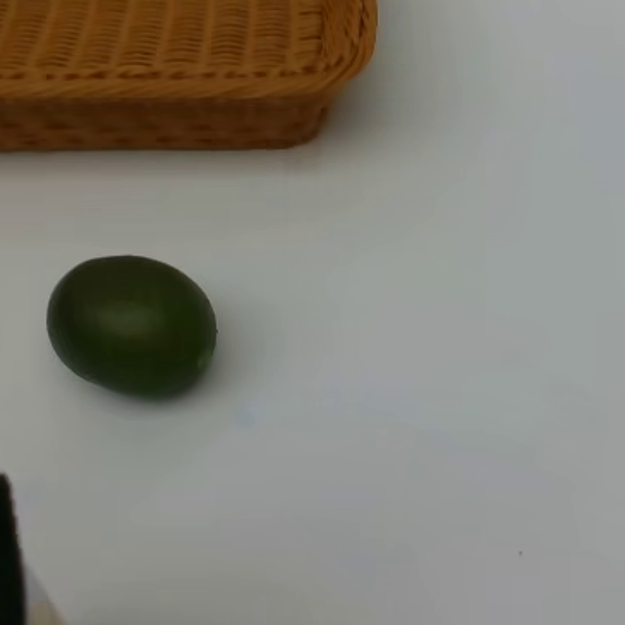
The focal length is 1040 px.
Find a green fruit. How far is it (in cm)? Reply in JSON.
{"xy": [129, 321], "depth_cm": 42.7}
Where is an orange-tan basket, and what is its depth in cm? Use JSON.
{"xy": [4, 18], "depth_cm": 65.8}
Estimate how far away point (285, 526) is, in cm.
41.7
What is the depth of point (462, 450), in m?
0.44
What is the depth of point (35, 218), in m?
0.54
